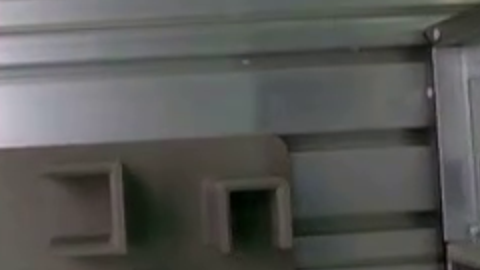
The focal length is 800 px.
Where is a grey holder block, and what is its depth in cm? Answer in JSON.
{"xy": [243, 211], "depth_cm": 35.7}
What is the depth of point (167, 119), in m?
0.37
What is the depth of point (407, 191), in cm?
37.5
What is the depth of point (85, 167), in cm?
32.6
